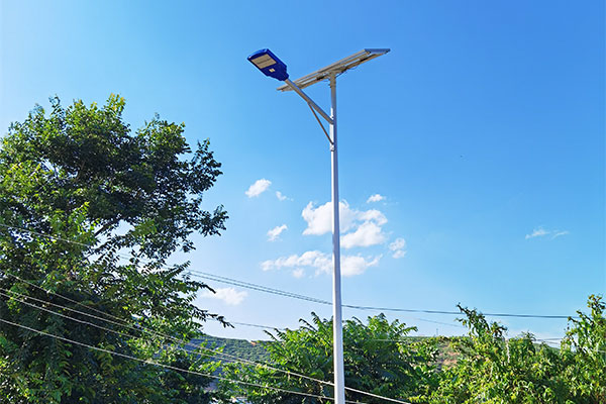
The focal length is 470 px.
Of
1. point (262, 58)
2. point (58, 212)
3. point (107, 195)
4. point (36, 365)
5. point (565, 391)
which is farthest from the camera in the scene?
point (107, 195)

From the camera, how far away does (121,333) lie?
11438 mm

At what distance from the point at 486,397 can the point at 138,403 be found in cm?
843

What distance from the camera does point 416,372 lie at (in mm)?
11914

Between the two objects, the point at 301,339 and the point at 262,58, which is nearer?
the point at 262,58

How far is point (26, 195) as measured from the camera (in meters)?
13.1

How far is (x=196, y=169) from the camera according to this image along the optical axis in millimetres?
17500

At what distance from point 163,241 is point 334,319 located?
11992 mm

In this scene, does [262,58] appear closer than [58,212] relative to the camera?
Yes

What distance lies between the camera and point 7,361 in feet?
32.9

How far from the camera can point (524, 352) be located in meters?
7.76

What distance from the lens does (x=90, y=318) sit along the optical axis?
429 inches

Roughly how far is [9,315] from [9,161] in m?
6.50

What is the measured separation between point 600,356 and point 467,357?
2159mm

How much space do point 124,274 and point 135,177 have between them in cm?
390

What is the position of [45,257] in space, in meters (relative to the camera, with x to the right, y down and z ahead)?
(-5.97, 1.28, 10.96)

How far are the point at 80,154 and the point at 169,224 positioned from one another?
363cm

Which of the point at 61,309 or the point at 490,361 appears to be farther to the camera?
the point at 61,309

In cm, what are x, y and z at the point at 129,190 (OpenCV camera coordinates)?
(-578, -39, 1576)

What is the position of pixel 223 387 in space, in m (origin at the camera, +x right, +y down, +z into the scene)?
(-2.16, 5.05, 12.87)

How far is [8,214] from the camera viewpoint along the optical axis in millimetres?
11781

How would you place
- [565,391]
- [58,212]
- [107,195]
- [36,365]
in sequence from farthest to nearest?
[107,195], [58,212], [36,365], [565,391]

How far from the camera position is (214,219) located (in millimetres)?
17297
